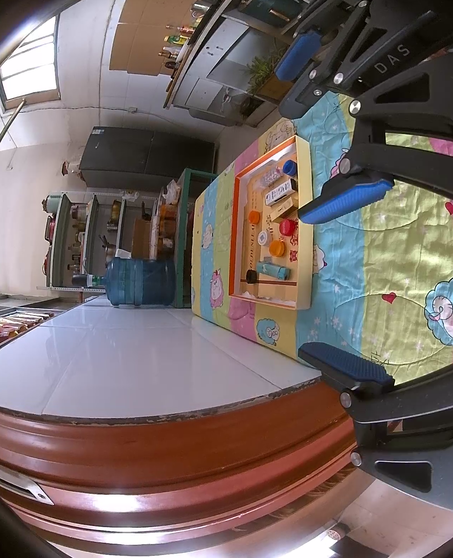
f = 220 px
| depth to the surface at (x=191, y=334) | 562 mm. |
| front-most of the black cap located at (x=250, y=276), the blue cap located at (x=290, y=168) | The blue cap. |
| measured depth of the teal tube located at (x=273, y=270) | 387 mm. |
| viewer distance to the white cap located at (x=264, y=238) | 411 mm. |
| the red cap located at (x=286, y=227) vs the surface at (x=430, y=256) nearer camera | The surface at (x=430, y=256). |
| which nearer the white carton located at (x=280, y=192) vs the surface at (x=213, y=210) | The white carton located at (x=280, y=192). |
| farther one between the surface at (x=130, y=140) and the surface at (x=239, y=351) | The surface at (x=130, y=140). |
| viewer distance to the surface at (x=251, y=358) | 379 mm. |
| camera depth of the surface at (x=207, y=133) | 2123 mm. |
